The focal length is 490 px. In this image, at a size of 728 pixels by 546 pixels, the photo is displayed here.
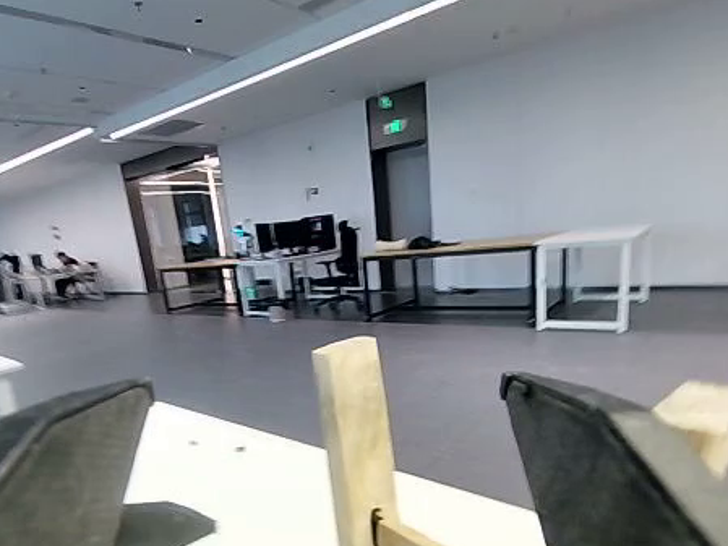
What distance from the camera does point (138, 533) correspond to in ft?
0.623

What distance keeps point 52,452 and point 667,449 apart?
8.1 centimetres

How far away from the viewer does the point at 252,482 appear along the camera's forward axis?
0.502 metres

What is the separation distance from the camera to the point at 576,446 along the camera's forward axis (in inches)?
2.85

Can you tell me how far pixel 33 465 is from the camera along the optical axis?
60 millimetres

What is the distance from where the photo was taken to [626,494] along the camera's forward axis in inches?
2.40

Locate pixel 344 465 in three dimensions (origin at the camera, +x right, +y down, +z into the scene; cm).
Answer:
(-0.9, 8.4, 20.6)

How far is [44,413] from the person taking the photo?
0.220 feet

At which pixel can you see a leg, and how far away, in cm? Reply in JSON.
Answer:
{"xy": [360, 522], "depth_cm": 20.6}

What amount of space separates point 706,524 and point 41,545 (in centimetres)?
8.1

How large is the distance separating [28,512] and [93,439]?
1.5 cm

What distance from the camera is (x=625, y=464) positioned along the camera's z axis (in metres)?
0.062

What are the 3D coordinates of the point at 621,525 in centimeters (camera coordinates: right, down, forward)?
(3.3, 3.2, 6.1)

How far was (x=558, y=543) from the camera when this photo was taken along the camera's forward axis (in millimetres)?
77
